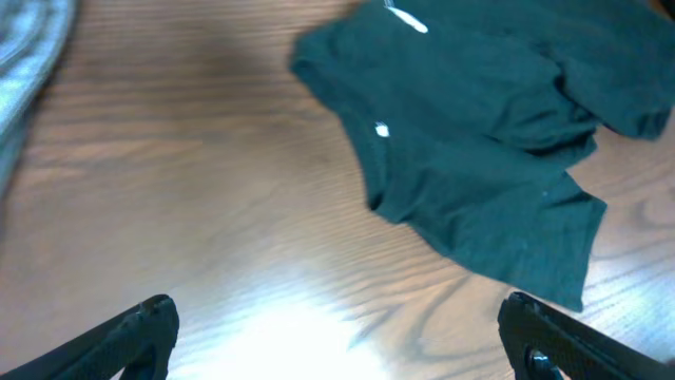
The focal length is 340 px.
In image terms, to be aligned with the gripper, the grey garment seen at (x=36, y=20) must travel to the right.
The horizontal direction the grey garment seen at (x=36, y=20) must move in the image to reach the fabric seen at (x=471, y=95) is right.
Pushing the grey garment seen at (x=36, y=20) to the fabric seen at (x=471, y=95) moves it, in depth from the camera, farther
